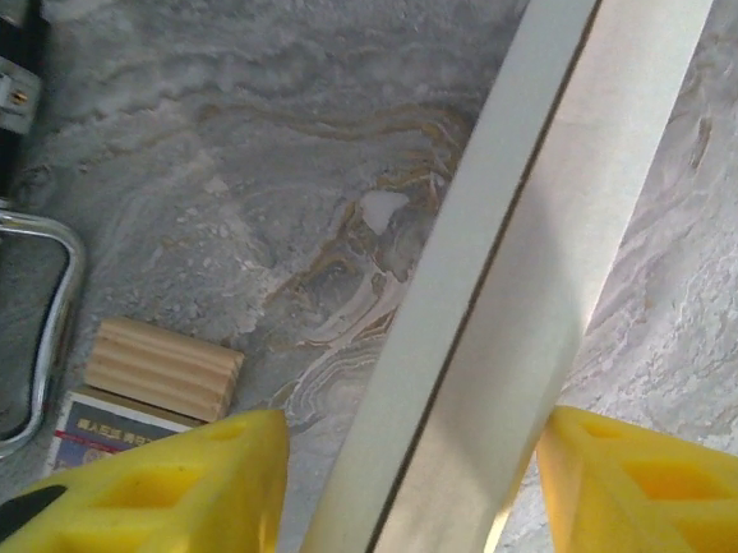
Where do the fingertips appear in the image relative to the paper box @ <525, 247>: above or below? The fingertips appear below the paper box @ <525, 247> in the image.
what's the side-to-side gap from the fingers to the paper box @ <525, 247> 2.0 cm to the right.
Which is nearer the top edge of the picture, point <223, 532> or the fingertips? The fingertips are closer to the top edge than point <223, 532>.
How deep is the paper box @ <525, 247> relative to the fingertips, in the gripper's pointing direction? Around 1.2 cm forward.
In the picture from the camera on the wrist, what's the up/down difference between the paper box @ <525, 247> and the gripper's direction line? Looks like 3.3 cm up.
